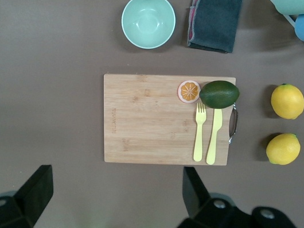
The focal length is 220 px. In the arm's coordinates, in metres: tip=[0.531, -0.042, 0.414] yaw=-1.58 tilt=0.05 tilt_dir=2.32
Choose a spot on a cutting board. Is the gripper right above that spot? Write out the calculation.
Cutting board: at (167, 119)
Going straight down, the gripper lands at: (134, 90)
Error right in the picture: about 0.084 m
Error up in the picture: about -0.076 m
Picture right, in the arm's axes = (cos(yaw), sin(yaw)) = (cos(-1.58), sin(-1.58)) = (-0.009, -1.000)
Picture up, in the arm's axes = (-sin(yaw), cos(yaw)) = (1.000, -0.009)
Move = error right * picture right + error up * picture up = 0.084 * (-0.009, -1.000) + (-0.076) * (1.000, -0.009) = (-0.077, -0.083) m
Target = tip + move = (0.531, -0.042) + (-0.077, -0.083) = (0.454, -0.125) m
Distance to move = sqrt((-0.077)^2 + (-0.083)^2) = 0.113 m
Lined up (within 0.02 m)? 0.113 >= 0.02, so no
